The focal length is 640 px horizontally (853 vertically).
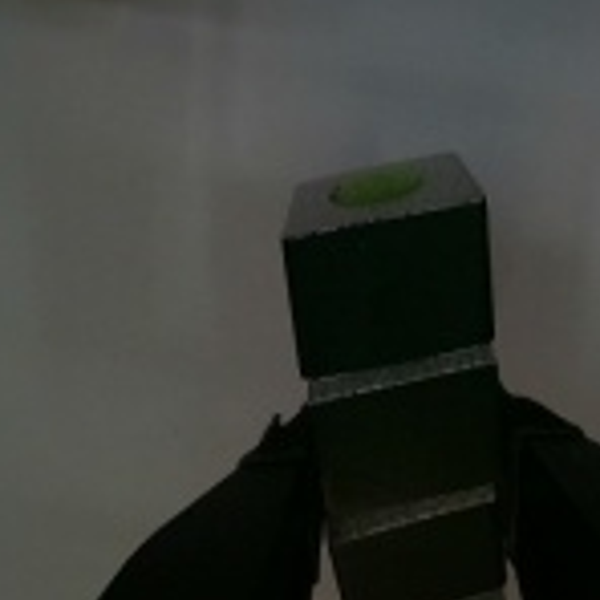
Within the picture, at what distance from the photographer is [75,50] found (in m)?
0.177

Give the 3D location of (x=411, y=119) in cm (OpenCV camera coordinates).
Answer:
(2.9, -3.5, 16.5)

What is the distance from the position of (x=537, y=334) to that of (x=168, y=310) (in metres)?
0.106

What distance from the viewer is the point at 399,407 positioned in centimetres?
10.8

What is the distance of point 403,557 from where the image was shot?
0.114 m

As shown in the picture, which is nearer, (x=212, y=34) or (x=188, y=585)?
(x=188, y=585)

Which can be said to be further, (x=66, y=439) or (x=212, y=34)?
(x=66, y=439)

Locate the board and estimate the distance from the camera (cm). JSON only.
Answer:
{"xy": [99, 83], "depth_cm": 17.8}

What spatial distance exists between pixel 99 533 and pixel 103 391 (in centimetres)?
3.9

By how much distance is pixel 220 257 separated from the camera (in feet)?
0.601

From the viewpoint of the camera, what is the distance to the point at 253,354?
18.9cm

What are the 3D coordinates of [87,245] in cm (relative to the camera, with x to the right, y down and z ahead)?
(-6.0, -1.1, 18.9)

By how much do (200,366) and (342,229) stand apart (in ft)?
0.322

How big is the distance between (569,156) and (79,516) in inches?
6.77

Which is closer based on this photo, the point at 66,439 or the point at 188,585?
the point at 188,585

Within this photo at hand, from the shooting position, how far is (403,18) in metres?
0.160

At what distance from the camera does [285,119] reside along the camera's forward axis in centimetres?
17.1

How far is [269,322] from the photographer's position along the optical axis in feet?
0.608
